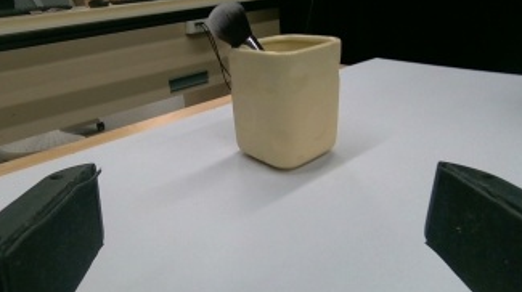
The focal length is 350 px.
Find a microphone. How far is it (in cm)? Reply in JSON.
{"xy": [228, 24], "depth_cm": 30.3}
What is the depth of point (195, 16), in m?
1.25
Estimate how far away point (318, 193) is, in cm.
28.9
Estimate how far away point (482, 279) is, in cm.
7.6
